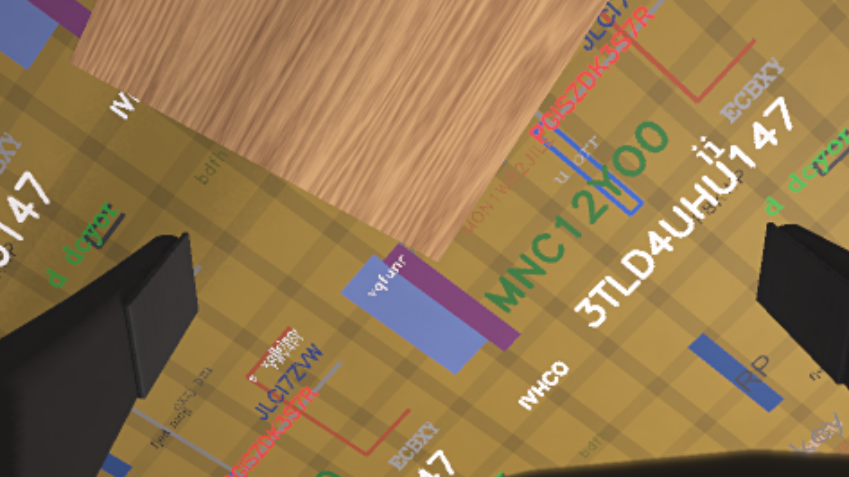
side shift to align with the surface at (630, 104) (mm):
99 to the right
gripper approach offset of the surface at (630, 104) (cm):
25.6
